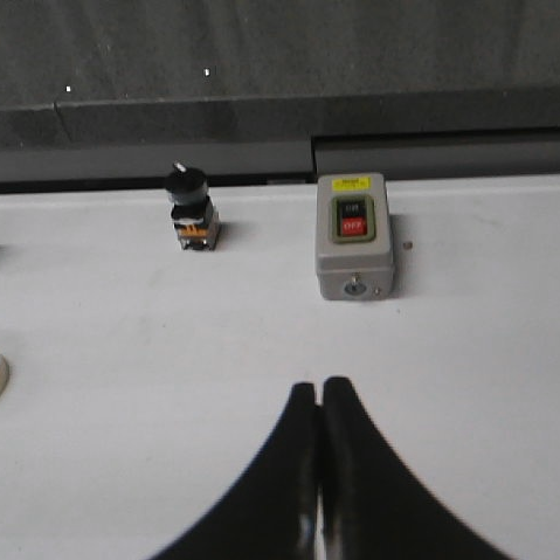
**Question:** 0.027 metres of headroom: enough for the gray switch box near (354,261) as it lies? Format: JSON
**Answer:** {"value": false}

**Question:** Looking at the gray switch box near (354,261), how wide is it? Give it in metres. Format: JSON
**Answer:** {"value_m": 0.056}

